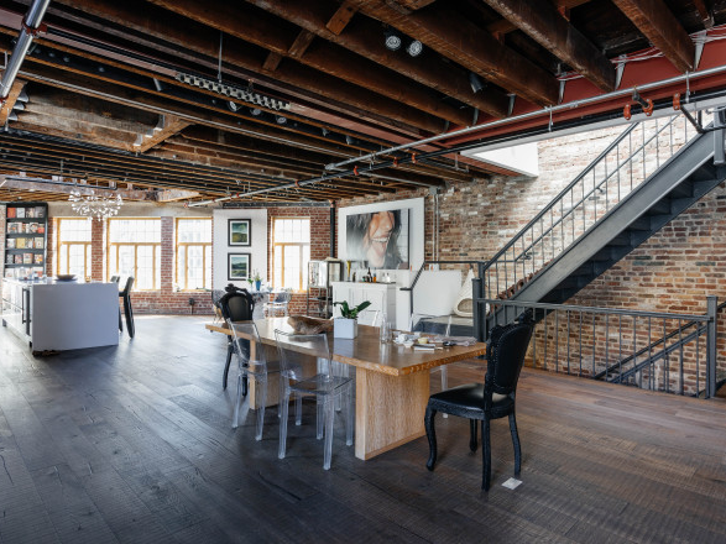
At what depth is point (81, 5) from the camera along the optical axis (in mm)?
2653

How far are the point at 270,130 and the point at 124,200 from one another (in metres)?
8.30

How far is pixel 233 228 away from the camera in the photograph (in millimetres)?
12130

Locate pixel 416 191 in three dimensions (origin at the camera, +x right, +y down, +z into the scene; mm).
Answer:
(1045, -1590, 9147)

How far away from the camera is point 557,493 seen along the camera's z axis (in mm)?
2643

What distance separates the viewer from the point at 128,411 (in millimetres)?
4150

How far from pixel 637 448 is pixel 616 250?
3.15 meters

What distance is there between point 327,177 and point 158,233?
23.8ft

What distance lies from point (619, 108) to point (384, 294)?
5120mm

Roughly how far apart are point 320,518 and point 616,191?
6.13m

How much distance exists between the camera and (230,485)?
278cm

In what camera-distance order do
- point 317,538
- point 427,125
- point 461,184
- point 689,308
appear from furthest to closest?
point 461,184, point 689,308, point 427,125, point 317,538

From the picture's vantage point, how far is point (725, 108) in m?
4.39

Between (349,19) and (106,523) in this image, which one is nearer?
(106,523)

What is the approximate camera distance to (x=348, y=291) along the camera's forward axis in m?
9.31

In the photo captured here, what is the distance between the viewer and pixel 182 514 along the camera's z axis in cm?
245

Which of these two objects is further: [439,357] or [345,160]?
[345,160]

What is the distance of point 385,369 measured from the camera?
8.84ft

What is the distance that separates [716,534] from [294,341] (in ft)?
8.35

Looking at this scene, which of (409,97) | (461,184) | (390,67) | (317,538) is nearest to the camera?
(317,538)

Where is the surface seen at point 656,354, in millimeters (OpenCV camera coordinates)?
(3934, 1103, 6198)

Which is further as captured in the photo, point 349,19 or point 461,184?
point 461,184

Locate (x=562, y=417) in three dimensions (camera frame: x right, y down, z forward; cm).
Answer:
(169, 123, 392)
